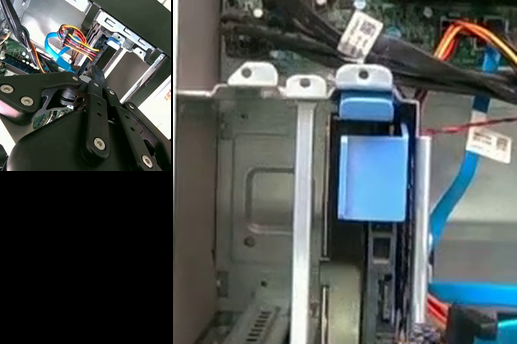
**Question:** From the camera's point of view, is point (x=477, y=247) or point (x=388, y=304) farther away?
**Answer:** Point (x=477, y=247), by depth.

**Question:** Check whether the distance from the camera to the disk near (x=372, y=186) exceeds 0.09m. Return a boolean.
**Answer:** True

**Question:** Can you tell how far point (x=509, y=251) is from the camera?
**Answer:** Depth: 0.356m.

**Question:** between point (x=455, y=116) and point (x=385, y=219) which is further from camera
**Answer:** That's point (x=455, y=116).

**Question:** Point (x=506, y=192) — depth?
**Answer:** About 0.353m.

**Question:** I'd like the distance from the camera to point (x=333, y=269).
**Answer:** Close to 0.204m.

